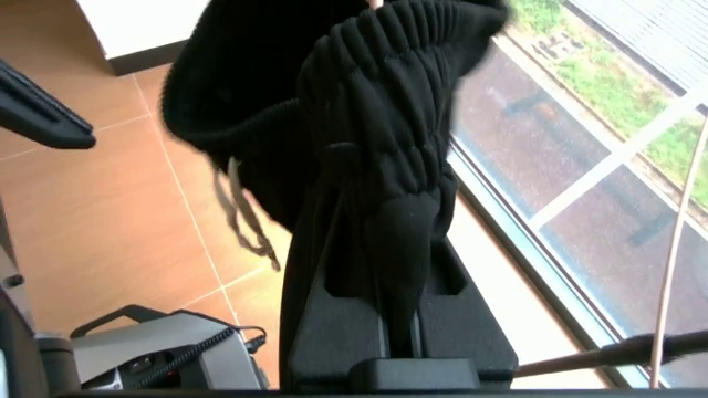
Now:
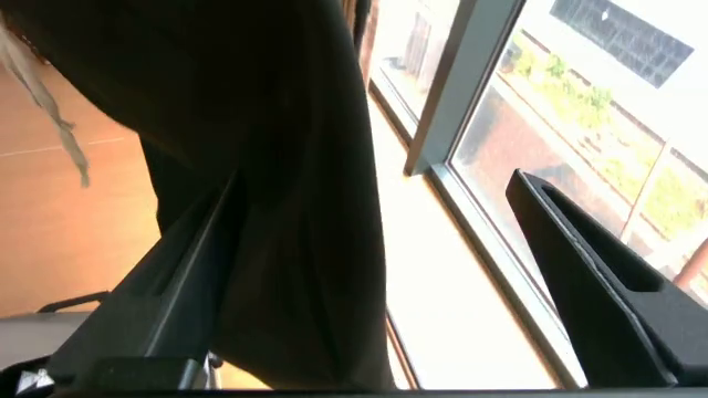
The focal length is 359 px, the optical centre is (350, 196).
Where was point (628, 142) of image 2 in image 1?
[583, 47]
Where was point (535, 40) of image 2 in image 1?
out of view
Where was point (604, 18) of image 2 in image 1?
out of view
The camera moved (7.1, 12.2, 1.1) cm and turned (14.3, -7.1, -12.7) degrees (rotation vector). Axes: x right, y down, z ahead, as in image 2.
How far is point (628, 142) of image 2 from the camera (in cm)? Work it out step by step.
In image 1: (583, 47)
Lens distortion: small
With the camera's turn undone = (583, 47) rotated by (-14.3, 7.1, 12.7) degrees = (656, 195)
Parallax in y = 195 - 142 = 53 px
Pixels from centre = 195 - 196 = -1 px
Depth = (focal length · move down - pixels from centre · move ahead) / parallax = (359 · 12.2 - (-1) · 1.1) / 53 = (4379.8 - (-1.1)) / 53 = 4380.9 / 53 = 82.7 cm
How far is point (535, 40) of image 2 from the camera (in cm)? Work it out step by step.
In image 1: out of view, so can't triangulate
Depth by eye ≈ 101.4 cm
